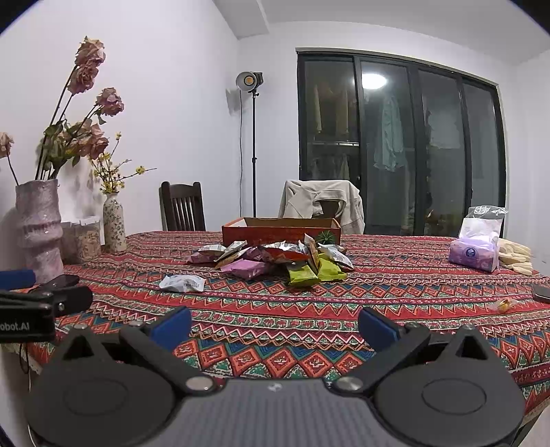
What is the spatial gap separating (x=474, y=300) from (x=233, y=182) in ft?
6.509

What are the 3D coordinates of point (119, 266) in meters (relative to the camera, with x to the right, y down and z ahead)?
(-0.397, 0.046, 0.558)

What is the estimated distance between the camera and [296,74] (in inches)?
77.86

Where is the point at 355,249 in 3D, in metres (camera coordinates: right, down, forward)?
(0.234, 0.002, 0.729)

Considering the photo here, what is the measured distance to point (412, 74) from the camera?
1845 millimetres

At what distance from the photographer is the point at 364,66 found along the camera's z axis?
1.938 m

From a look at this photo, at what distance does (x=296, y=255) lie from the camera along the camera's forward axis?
48.6 centimetres

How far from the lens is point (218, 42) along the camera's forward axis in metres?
1.561

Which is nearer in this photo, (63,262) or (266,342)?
(266,342)

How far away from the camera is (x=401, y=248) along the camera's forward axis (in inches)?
28.55

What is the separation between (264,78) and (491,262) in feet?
7.667

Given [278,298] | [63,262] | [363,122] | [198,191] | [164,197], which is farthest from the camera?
[363,122]

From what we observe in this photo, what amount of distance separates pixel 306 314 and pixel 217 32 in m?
2.254

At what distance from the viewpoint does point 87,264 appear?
0.568m

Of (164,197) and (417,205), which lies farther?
(417,205)

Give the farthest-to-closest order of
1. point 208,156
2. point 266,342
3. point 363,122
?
point 363,122
point 208,156
point 266,342

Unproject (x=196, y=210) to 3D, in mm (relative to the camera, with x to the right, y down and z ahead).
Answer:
(-478, -228, 1476)

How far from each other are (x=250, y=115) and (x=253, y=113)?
1.22 inches

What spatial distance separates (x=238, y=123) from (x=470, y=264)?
2074 mm

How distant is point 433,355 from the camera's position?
0.246 ft

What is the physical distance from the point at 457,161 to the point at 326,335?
2639 mm

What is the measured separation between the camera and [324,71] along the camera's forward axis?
2041mm

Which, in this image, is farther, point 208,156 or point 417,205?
point 417,205
